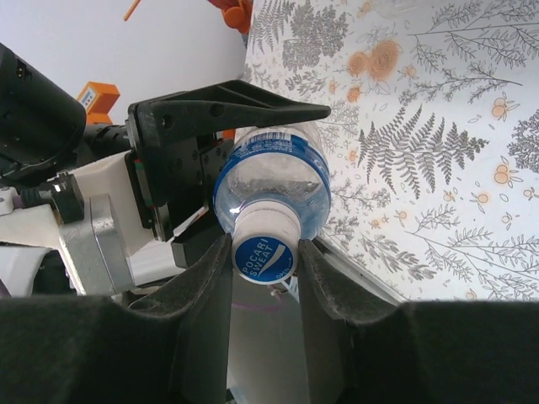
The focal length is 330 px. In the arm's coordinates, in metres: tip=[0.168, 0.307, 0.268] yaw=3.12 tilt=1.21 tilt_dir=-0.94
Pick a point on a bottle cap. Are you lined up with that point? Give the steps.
Bottle cap: at (264, 247)
Going straight down, the gripper lands at: (523, 219)
Error right in the image ~ 0.012 m, ignoring height (the point only appears left of the landing spot because of the viewpoint)
Error up in the image ~ 0.000 m
Image right, in the arm's axes = (cos(yaw), sin(yaw)) = (cos(3.12), sin(3.12)) = (-1.000, 0.022)
Image up, in the arm's axes = (-sin(yaw), cos(yaw)) = (-0.022, -1.000)
Move = error right * image right + error up * image up = 0.012 * (-1.000, 0.022) + 0.000 * (-0.022, -1.000) = (-0.012, 0.000) m
New position = tip + move = (0.168, 0.307) + (-0.012, 0.000) = (0.156, 0.307) m
Length of the move = sqrt((-0.012)**2 + 0.000**2) = 0.012 m
Lined up (within 0.02 m)? 0.012 < 0.02, so yes
